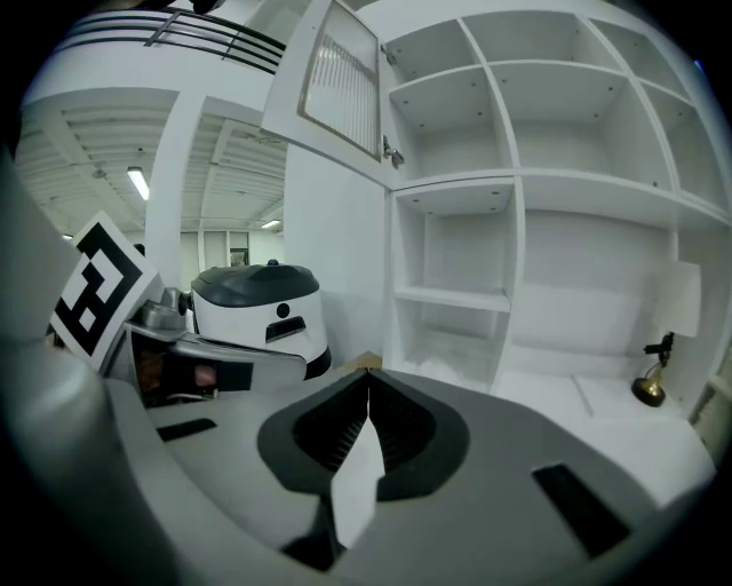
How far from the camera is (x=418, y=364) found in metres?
0.51

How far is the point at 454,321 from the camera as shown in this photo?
0.59m

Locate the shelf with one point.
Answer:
(572, 184)

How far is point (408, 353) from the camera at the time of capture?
0.56 metres

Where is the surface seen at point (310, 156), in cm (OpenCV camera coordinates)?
(-40.9, -93.5, 101.3)

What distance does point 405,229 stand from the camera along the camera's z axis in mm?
440

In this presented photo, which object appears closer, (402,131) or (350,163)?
(350,163)

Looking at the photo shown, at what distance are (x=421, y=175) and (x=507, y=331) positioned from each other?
1.890 ft

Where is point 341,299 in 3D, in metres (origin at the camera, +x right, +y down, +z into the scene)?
(-0.152, 0.060, 0.963)

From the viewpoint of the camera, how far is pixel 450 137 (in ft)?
1.53

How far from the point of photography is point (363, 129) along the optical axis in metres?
0.28

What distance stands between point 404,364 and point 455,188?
0.49m

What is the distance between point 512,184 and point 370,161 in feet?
0.93

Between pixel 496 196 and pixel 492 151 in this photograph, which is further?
pixel 492 151

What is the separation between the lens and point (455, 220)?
1.695ft

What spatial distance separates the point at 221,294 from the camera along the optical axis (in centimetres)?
47.7

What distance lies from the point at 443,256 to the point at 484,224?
170 millimetres

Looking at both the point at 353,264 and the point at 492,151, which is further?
the point at 353,264
